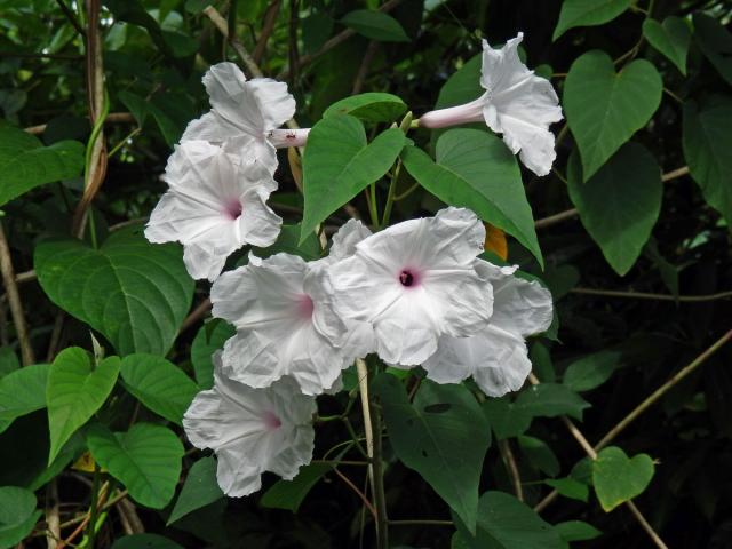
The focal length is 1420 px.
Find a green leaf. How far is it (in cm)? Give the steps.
Pixel: (119, 288)
Edges: (34, 256), (187, 312)
Apparent size = √((187 − 34)² + (312 − 256)²) = 163 px
True size ≈ 8.5 cm
Distance = focal length × true size / apparent size = 1420 × 8.5 / 163 = 74.0 cm
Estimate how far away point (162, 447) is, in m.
0.70
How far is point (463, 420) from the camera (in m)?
0.67
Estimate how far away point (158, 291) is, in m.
0.75
